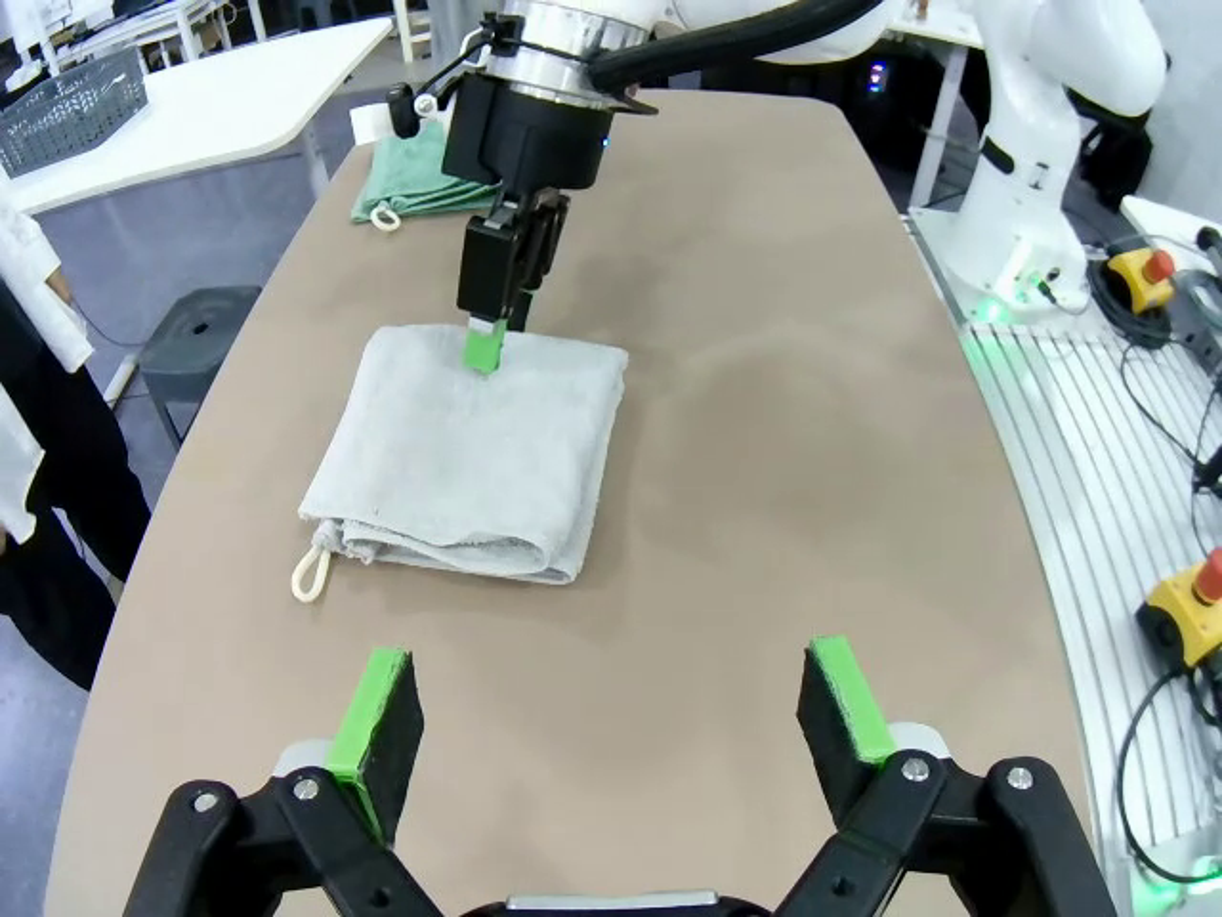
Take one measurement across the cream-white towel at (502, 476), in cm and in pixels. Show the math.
Physical span ~ 17.3 cm
Edges: (325, 457), (598, 487)
Apparent span = sqrt((598 - 325)**2 + (487 - 457)**2) = 275 px
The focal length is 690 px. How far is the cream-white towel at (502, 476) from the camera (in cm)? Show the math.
Distance = focal length * physical span / apparent span = 690 * 17.3 / 275 = 43.4 cm
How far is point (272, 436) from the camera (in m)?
0.457
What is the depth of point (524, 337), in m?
0.472
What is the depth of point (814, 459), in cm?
43.5
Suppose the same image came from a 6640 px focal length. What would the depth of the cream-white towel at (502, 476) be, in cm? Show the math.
Distance = focal length * physical span / apparent span = 6640 * 17.3 / 275 = 417.7 cm
